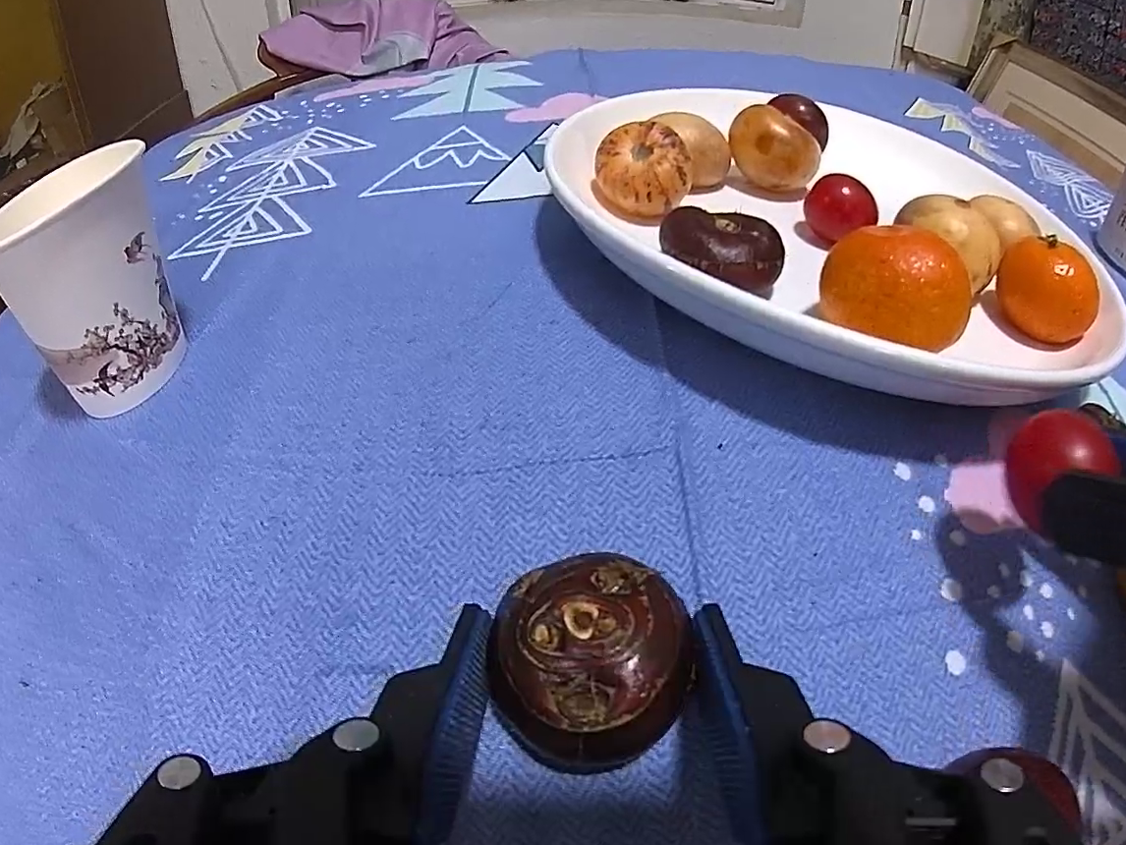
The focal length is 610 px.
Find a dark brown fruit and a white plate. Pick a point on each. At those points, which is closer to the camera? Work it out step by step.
Dark brown fruit: pixel (590, 648), depth ~ 10.3 cm
White plate: pixel (988, 368), depth ~ 12.8 cm
Compare the depths: 10.3 < 12.8
Closer: dark brown fruit
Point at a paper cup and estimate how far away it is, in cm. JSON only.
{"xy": [93, 333], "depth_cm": 14.5}
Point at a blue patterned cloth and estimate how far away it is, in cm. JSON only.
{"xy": [421, 396], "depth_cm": 17.4}
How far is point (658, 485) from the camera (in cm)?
15.4
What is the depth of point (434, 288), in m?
0.210
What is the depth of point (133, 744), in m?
0.101
